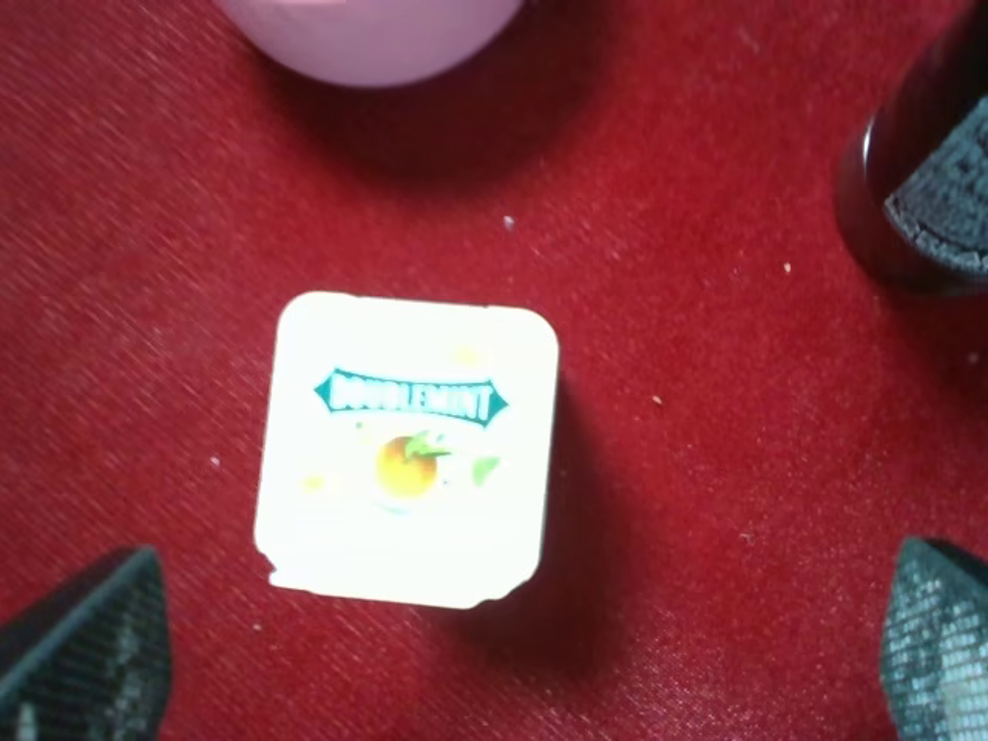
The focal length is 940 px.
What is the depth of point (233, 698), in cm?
21.3
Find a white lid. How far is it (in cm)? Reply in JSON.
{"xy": [406, 463], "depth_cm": 13.4}
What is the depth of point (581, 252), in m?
0.213
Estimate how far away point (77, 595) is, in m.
0.105
